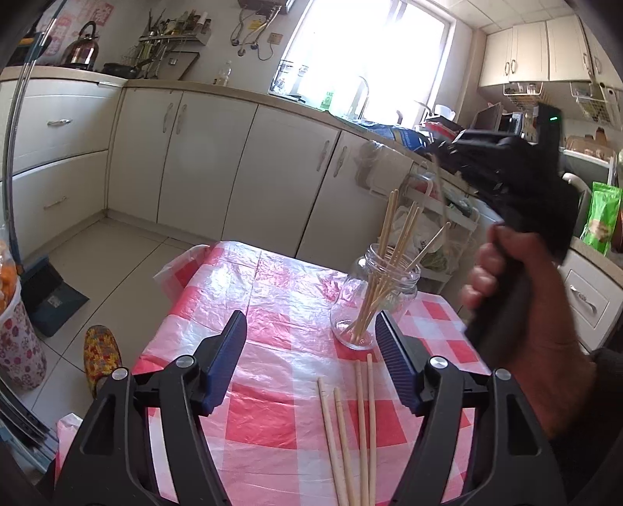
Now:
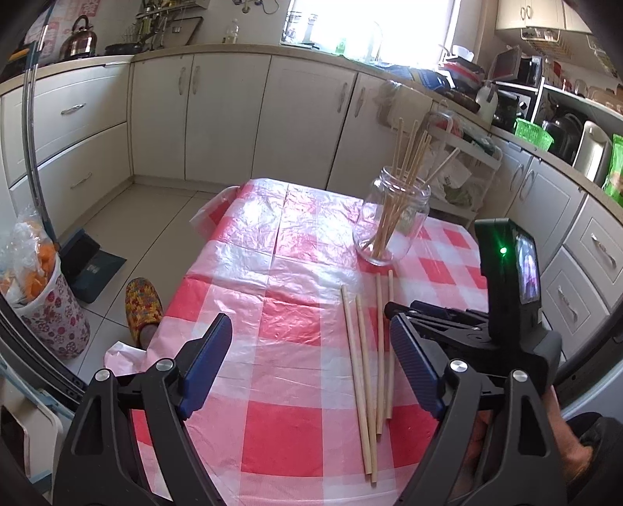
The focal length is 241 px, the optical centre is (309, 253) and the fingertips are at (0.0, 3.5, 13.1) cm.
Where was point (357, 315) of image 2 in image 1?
[335, 411]
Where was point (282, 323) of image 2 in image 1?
[252, 423]
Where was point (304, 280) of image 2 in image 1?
[276, 372]
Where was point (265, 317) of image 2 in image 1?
[232, 415]
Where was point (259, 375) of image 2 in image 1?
[229, 482]
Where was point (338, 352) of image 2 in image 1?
[316, 454]
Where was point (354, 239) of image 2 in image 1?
[331, 319]
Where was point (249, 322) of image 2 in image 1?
[214, 422]
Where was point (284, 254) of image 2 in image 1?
[254, 339]
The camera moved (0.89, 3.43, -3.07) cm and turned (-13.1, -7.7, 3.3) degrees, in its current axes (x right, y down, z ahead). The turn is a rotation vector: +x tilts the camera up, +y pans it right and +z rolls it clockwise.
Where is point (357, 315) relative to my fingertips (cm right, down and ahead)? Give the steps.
In image 1: (335, 411)
Lens distortion: too large to triangulate
Depth ~ 24.1 cm
Right of the camera ~ 4.9 cm
Down from the camera ~ 6.5 cm
From the fingertips = (right, down, depth) - fingertips = (4.9, 6.5, 24.1) - (0.0, 3.5, 13.1) = (4.9, 3.0, 11.0) cm
Would the fingertips close on that exact spot? no
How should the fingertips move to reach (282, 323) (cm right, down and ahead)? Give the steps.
In image 1: (252, 423)
Lens distortion: too large to triangulate
Depth ~ 21.3 cm
Right of the camera ~ -2.5 cm
Down from the camera ~ 6.4 cm
From the fingertips = (right, down, depth) - fingertips = (-2.5, 6.4, 21.3) - (0.0, 3.5, 13.1) = (-2.5, 2.9, 8.2) cm
Would the fingertips close on that exact spot? no
